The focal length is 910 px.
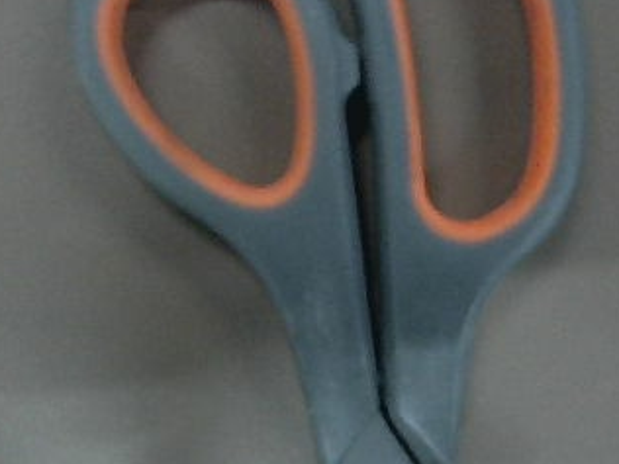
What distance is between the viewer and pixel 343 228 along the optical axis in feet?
0.476

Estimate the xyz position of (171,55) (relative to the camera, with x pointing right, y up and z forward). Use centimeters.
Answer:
(-2.3, 2.9, 15.2)

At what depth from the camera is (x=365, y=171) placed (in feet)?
0.502

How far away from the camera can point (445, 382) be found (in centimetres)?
14.8

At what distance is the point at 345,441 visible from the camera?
0.149 m

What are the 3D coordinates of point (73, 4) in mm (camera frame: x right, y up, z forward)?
(-36, 35, 143)

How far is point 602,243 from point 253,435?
69 mm

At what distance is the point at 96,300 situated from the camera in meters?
0.155

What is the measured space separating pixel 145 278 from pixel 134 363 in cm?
1.5

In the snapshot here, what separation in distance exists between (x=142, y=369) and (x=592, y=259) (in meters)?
0.080

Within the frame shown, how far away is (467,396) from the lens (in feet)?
0.518

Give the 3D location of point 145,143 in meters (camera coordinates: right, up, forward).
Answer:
(-0.026, 0.014, 0.146)

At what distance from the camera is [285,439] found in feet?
0.519

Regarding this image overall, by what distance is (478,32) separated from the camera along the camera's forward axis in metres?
0.153

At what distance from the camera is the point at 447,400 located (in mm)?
148

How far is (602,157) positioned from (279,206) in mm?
56

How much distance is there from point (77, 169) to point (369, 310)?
0.177 ft

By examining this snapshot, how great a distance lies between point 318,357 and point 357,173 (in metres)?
0.031
